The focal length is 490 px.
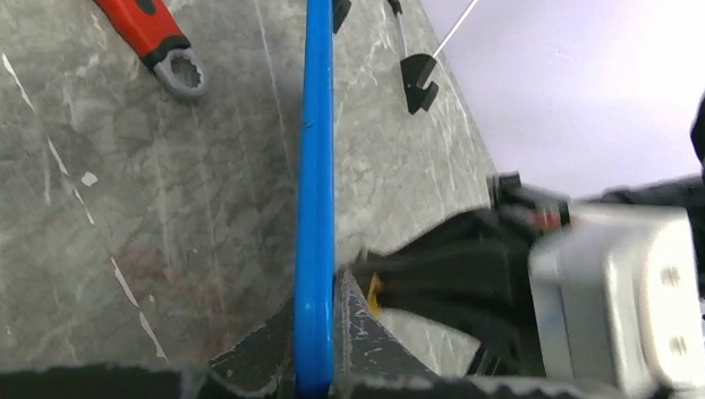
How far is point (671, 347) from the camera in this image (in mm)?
121

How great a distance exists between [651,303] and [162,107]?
0.806 ft

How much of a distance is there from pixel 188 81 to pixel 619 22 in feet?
1.924

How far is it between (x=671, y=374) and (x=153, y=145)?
9.45 inches

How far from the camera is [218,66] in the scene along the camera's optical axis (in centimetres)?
31.8

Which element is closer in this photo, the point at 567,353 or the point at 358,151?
the point at 567,353

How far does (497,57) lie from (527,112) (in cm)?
9.3

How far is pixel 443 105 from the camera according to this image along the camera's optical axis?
2.085ft

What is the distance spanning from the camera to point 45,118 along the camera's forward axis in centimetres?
21.6

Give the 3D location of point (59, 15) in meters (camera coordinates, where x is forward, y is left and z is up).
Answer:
(0.241, 0.142, 0.089)

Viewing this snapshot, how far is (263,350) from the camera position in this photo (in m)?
0.084

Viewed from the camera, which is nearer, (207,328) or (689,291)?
(689,291)

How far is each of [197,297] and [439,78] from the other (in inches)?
19.93

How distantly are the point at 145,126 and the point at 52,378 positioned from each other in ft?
0.802

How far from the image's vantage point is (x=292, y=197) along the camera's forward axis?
1.088ft

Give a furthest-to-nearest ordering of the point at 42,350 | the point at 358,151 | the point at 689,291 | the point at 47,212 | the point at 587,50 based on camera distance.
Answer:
the point at 587,50
the point at 358,151
the point at 47,212
the point at 42,350
the point at 689,291

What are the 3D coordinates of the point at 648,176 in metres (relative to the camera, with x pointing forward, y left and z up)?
(0.673, -0.409, 0.032)

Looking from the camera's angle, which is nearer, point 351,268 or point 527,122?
point 351,268

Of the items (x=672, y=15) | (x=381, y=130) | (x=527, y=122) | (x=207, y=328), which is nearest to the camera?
(x=207, y=328)

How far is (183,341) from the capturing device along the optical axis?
22.8 cm

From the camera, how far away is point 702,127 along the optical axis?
8.13 inches

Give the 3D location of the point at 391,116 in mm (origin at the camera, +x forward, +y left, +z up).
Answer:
(500, -39, 84)

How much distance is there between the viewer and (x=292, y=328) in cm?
9.3
